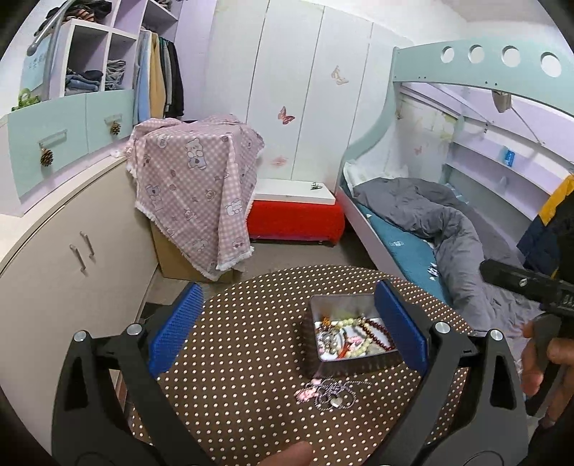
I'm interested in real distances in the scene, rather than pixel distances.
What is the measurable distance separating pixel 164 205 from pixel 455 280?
4.246ft

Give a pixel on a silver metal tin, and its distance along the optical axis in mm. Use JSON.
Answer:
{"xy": [325, 300], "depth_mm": 274}

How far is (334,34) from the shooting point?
3.732 ft

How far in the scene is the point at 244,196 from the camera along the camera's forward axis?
124.1 cm

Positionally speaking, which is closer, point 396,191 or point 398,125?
point 396,191

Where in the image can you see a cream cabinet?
[72,251]

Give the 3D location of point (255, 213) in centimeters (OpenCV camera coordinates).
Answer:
(-20.9, -5.8, 141.5)

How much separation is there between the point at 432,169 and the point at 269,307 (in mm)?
2128

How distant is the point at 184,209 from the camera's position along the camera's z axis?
0.918 meters

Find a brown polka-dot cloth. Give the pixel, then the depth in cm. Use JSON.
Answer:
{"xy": [251, 344], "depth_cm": 25.8}

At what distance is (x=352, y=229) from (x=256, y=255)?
31.90 inches

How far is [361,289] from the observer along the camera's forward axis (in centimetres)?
37.1

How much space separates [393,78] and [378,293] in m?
1.823

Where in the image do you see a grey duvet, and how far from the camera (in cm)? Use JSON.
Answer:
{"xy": [431, 215], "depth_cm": 105.6}

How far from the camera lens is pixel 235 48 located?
3.708 feet

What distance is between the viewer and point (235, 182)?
0.871m

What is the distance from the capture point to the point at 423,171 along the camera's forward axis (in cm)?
177.4

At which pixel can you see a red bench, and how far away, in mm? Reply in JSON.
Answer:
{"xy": [294, 215], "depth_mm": 1468}

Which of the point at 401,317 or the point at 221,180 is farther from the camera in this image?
the point at 221,180

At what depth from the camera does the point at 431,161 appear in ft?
5.672

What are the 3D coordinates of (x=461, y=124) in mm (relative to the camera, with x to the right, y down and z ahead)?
(1672, -946, 1492)

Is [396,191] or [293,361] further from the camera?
[396,191]
